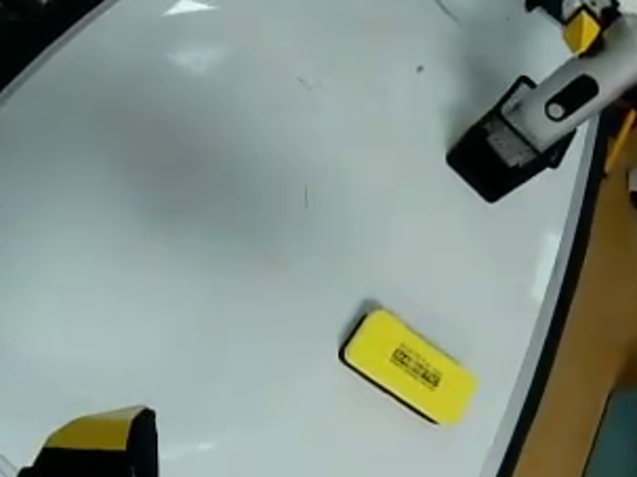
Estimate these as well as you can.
(1) What's the spatial distance between pixel (345, 230) and pixel (43, 89) (cm)?
Solution: 32.7cm.
(2) Along the viewing direction, how far away is the eraser @ (411, 366) (cm)?
Solution: 33.4cm.
(3) How far off is pixel (600, 354) from whoever took this picture (cm)?
Solution: 134.4cm.
(4) Checking: how far is pixel (478, 64) from the eraser @ (411, 366) (cm)?
Solution: 38.5cm.
(5) please estimate depth for pixel (135, 358)
(in cm)
Solution: 31.0cm.
(6) Which sits closer to the camera, pixel (478, 64) or pixel (43, 89), in this frame?
Solution: Pixel (43, 89).
(7) Which one is less deep in the scene, pixel (574, 345) or pixel (476, 385)?
Solution: Pixel (476, 385).
(8) Find the distance between pixel (345, 230) and the camera. (in cm)
Solution: 38.6cm.
